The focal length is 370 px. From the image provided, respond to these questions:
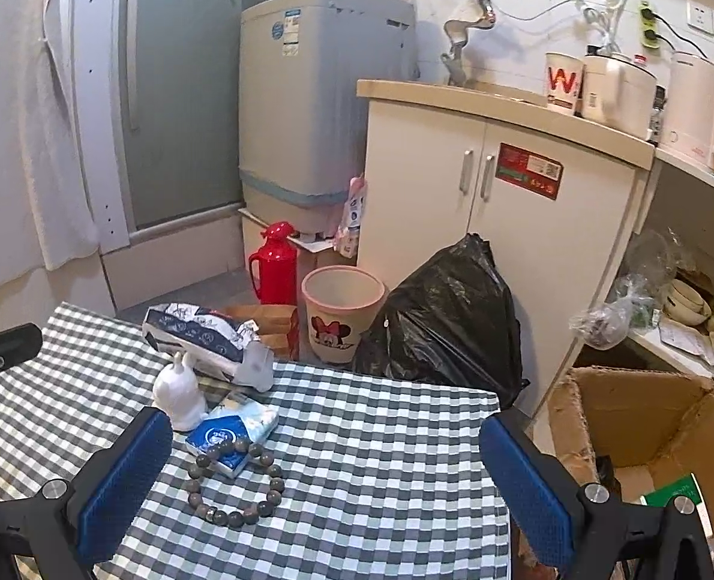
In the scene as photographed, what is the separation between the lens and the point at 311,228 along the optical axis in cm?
115.7

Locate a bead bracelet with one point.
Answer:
[234, 480]

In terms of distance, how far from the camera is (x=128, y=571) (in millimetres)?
170

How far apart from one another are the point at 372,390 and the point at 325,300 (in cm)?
76.4

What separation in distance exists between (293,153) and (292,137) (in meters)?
0.052

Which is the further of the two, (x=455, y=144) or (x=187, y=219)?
(x=187, y=219)

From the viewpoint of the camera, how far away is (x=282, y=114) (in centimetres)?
101.4

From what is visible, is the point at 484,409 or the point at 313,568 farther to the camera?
the point at 484,409

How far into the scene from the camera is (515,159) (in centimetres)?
69.1

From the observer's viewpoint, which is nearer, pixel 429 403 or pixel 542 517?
pixel 542 517

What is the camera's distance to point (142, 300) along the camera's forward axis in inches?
50.77

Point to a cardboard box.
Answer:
(687, 441)

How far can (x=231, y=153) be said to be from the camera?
1299 millimetres

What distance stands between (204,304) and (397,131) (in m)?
0.933

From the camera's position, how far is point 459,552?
0.216m

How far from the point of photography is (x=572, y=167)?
0.601m

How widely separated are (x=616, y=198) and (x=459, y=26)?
0.730 m

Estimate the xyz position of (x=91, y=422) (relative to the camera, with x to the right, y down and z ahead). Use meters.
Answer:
(-0.256, 0.128, 0.276)

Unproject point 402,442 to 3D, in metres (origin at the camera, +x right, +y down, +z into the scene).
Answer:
(0.043, 0.135, 0.309)
